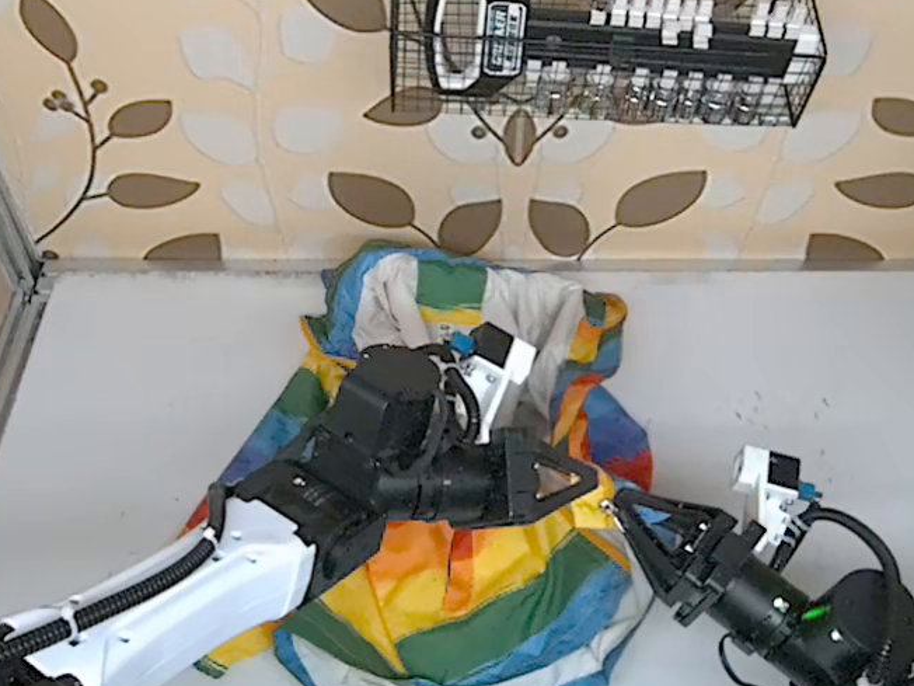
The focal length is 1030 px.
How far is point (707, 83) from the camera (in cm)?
87.8
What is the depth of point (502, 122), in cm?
110.5
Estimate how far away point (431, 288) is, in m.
1.077
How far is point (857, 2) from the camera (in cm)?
99.0
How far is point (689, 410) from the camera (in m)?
1.098
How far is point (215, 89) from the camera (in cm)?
107.7
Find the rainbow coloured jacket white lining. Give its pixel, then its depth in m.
(531, 620), 0.918 m
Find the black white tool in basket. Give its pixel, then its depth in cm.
(482, 28), 84.4 cm
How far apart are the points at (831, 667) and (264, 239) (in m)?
0.814
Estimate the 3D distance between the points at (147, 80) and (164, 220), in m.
0.187
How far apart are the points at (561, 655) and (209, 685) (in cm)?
30.5
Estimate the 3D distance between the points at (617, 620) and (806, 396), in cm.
36.3
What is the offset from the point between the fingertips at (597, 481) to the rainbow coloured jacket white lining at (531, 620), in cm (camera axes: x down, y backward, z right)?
13.8, -13.6, -3.9
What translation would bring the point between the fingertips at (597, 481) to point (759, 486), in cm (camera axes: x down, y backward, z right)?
0.4, -0.8, 12.4
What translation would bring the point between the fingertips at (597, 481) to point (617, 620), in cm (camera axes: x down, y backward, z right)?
13.3, -11.4, 3.3
